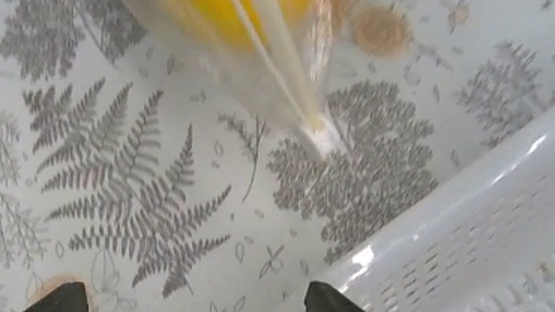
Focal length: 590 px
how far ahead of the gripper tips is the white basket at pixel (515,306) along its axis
7.2 cm
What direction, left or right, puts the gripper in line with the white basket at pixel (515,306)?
right
